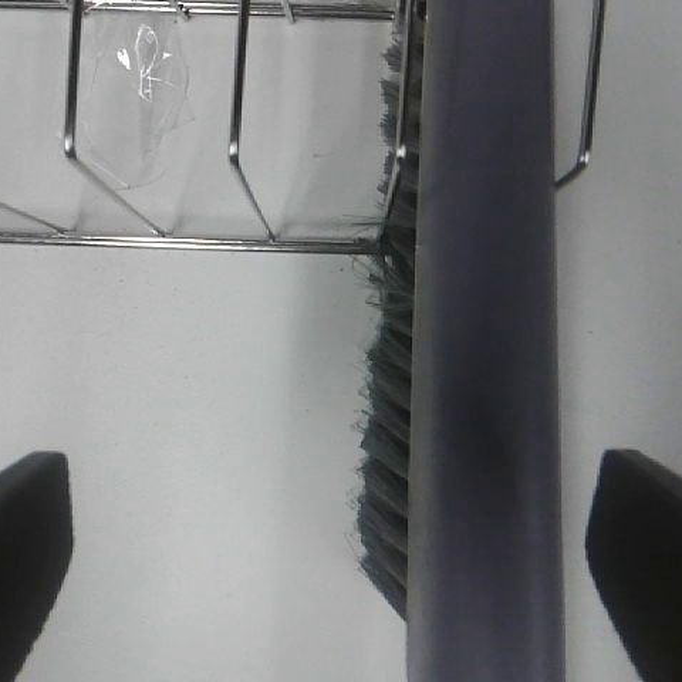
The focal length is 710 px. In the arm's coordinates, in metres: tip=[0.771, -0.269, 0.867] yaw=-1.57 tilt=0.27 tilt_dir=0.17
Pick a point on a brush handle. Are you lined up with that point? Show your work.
Brush handle: pixel (483, 581)
Where the gripper would land: (340, 363)
Offset right in the image ≈ 0.030 m
Offset up in the image ≈ -0.024 m
Image right, in the arm's axes = (cos(yaw), sin(yaw)) = (cos(-1.57), sin(-1.57)) = (0.001, -1.000)
Image up, in the arm's axes = (-sin(yaw), cos(yaw)) = (1.000, 0.001)
Move = offset right × image right + offset up × image up = 0.030 × (0.001, -1.000) + (-0.024) × (1.000, 0.001) = (-0.024, -0.030) m
Goal = tip + move = (0.771, -0.269) + (-0.024, -0.030) = (0.747, -0.299) m
Distance to move = √((-0.024)² + (-0.030)²) = 0.038 m
Lined up (within 0.02 m)? 0.038 ≥ 0.02, so no
